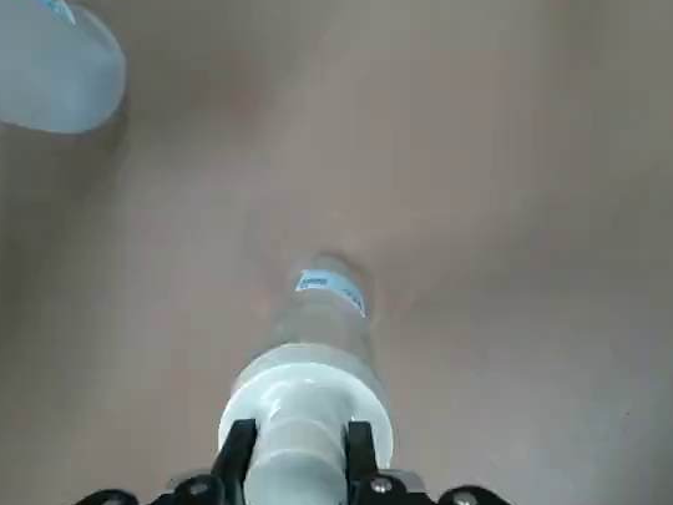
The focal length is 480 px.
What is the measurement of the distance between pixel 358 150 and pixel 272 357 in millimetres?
239

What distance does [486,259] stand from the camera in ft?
1.27

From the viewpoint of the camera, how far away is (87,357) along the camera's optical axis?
37.8 cm

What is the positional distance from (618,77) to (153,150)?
1.167 feet

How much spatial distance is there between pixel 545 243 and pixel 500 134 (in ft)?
0.31

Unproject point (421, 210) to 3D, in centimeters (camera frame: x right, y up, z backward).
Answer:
(6.6, 3.3, -37.7)

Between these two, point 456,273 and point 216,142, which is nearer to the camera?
point 216,142

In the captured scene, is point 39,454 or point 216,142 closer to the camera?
point 216,142

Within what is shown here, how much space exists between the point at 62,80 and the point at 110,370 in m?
0.22

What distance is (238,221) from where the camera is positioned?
0.37 meters

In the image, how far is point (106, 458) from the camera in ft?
1.28

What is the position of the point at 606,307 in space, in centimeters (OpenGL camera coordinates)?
(22.3, -4.6, -39.8)

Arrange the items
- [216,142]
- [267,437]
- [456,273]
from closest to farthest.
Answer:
1. [267,437]
2. [216,142]
3. [456,273]

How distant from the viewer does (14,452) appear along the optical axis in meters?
0.39

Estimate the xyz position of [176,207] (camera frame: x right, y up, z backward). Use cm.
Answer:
(-12.1, 3.4, -36.6)

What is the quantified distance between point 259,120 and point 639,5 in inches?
11.61

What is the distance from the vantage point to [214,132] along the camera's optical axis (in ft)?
1.18

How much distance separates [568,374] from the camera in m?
0.40

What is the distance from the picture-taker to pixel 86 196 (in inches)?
14.21

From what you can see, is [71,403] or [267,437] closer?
[267,437]

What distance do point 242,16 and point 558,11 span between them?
233 millimetres

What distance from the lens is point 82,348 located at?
0.38m

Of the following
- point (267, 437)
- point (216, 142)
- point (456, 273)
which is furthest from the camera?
point (456, 273)
